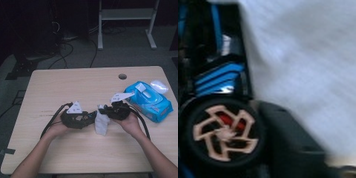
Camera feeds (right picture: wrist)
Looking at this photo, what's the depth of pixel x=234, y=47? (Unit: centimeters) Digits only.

9

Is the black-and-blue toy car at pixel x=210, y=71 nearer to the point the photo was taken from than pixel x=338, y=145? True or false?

True

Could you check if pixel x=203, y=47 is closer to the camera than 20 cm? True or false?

True

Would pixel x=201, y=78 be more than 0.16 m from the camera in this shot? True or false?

False

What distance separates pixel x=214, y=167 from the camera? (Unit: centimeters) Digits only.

7

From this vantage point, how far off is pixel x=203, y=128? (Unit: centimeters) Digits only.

8

